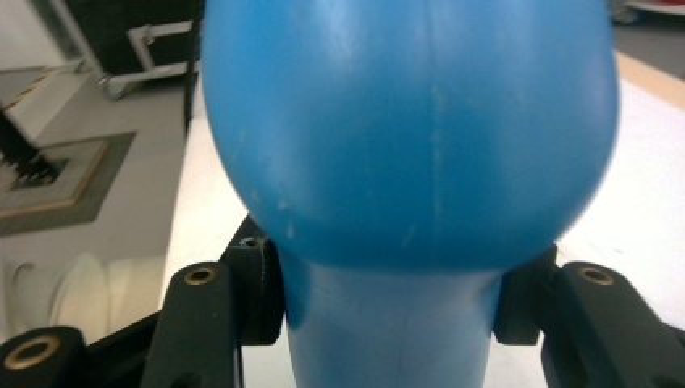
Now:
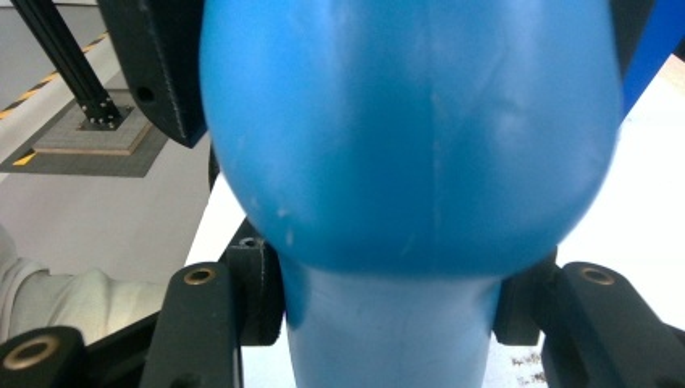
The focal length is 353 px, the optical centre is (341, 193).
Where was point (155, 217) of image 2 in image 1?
[114, 256]
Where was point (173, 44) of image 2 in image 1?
moved
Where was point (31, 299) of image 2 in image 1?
[28, 281]
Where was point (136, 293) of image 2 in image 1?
[127, 263]
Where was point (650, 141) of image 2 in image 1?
hidden
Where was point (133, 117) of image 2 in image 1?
[70, 167]
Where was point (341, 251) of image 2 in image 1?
moved
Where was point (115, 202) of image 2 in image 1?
[66, 251]
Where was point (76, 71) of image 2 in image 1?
[1, 129]
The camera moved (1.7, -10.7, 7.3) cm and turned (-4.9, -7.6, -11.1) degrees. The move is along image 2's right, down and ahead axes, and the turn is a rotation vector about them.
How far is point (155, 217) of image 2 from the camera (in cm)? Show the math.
Same point in image 1: (114, 256)
Lens distortion: small
Corrected for the turn = (114, 256) rotated by (4.9, 7.6, 11.1) degrees = (172, 185)
Parallax in y = 185 - 217 = -32 px
Pixels from centre = 185 - 193 = -8 px
Depth = (focal length * move down - pixels from centre * move ahead) / parallax = (353 * (-10.7) - (-8) * 7.3) / (-32) = (-3777.1 - (-58.4)) / (-32) = -3718.7 / (-32) = 116.2 cm
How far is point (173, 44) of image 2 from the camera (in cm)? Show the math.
Same point in image 1: it moved, so can't triangulate
Depth by eye ≈ 6.1 cm
